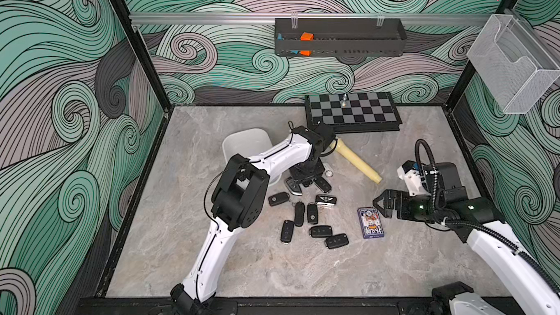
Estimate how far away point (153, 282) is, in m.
0.81
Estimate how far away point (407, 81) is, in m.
1.20
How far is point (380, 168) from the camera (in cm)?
104.1
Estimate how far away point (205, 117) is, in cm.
120.3
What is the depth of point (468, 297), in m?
0.63
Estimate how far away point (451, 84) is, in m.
1.20
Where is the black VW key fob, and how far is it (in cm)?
(282, 197), 95.9 cm
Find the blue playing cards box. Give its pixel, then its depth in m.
(369, 217), 0.903 m
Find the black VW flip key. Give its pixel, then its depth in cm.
(313, 212), 92.5 cm
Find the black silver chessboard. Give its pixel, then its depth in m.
(334, 112), 1.164 m
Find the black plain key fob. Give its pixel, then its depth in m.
(299, 207), 0.936 m
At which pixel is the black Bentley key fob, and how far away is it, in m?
(321, 199), 0.952 m
